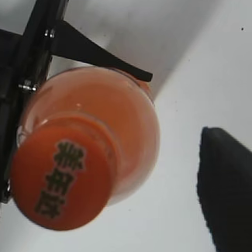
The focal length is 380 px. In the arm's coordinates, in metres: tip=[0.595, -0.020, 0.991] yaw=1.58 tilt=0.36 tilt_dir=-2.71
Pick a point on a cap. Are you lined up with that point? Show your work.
Cap: at (63, 174)
Where the gripper would land: (101, 159)
Error right in the image ≈ -0.007 m
Error up in the image ≈ 0.003 m
Image right, in the arm's axes = (cos(yaw), sin(yaw)) = (cos(1.58), sin(1.58)) = (-0.009, 1.000)
Image up, in the arm's axes = (-sin(yaw), cos(yaw)) = (-1.000, -0.009)
Move = error right * image right + error up * image up = -0.007 * (-0.009, 1.000) + 0.003 * (-1.000, -0.009) = (-0.003, -0.007) m
New position = tip + move = (0.595, -0.020) + (-0.003, -0.007) = (0.592, -0.027) m
Distance to move = sqrt((-0.003)^2 + (-0.007)^2) = 0.008 m
Lined up (within 0.02 m)? 0.008 < 0.02, so yes
